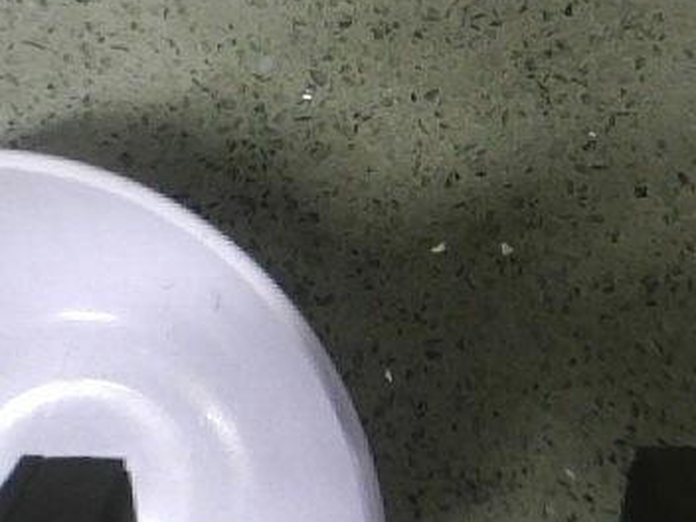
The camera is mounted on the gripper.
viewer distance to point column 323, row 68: 0.212 m
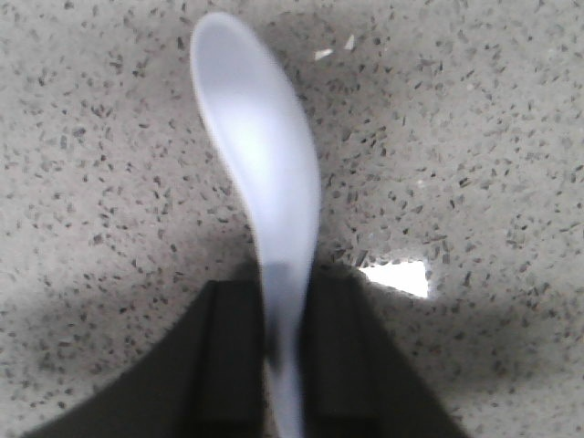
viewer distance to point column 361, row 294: 0.099 m
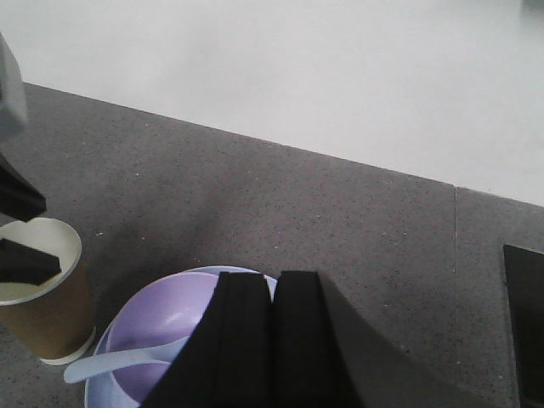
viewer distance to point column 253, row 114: 0.675 m
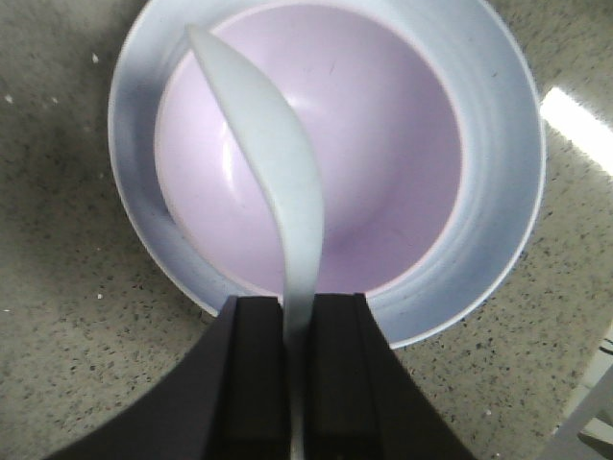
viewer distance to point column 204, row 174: 0.227 m
